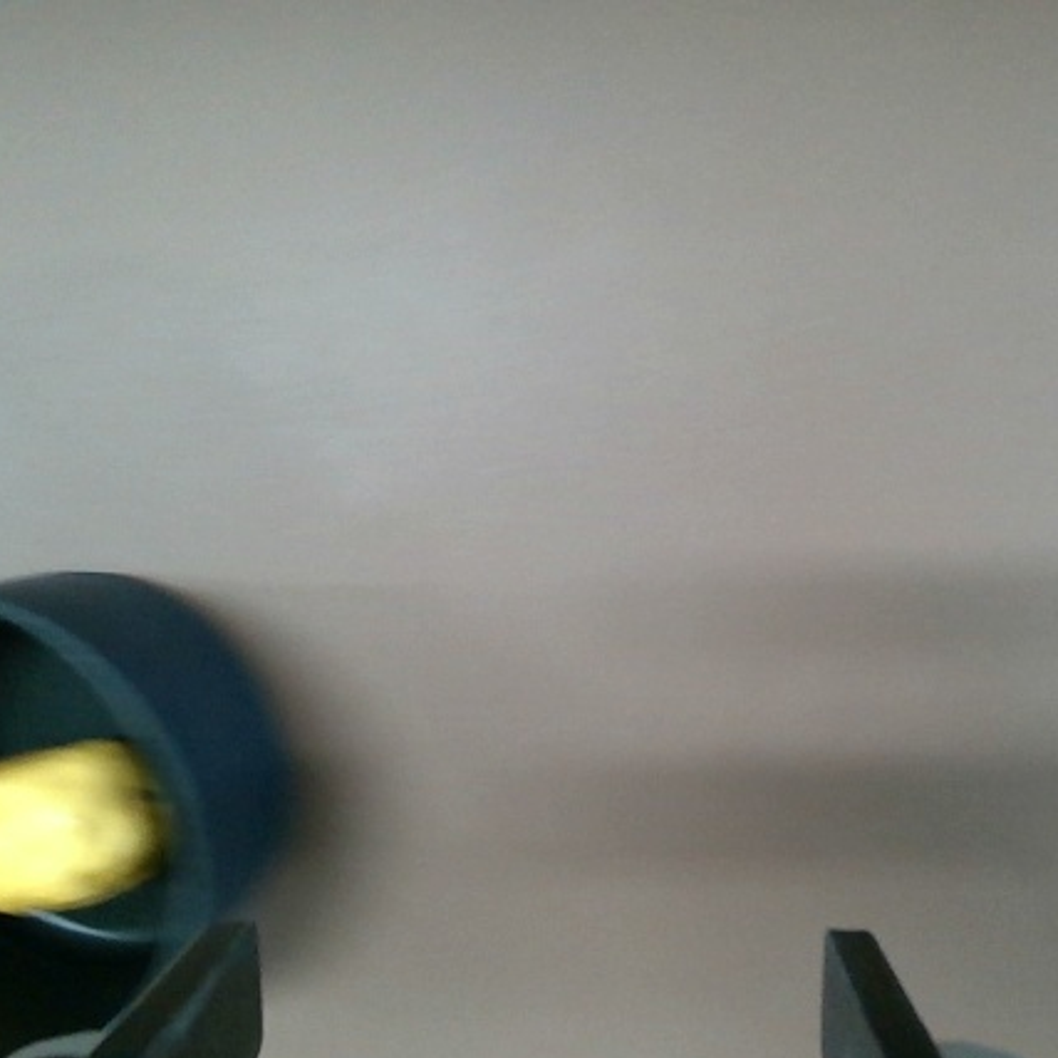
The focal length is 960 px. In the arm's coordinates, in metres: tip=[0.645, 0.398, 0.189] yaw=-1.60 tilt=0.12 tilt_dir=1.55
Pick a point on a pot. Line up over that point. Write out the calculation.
Pot: at (224, 719)
Going straight down, the gripper lands at: (643, 701)
Offset right in the image ≈ -0.138 m
Offset up in the image ≈ 0.001 m
Image right, in the arm's axes = (cos(yaw), sin(yaw)) = (cos(-1.60), sin(-1.60)) = (-0.029, -1.000)
Image up, in the arm's axes = (-sin(yaw), cos(yaw)) = (1.000, -0.029)
Move = offset right · image right + offset up · image up = -0.138 · (-0.029, -1.000) + 0.001 · (1.000, -0.029) = (0.005, 0.138) m
Goal = tip + move = (0.645, 0.398) + (0.005, 0.138) = (0.650, 0.536) m
Distance to move = √(0.005² + 0.138²) = 0.138 m
Lined up before the move (within 0.02 m)? 0.138 ≥ 0.02, so no
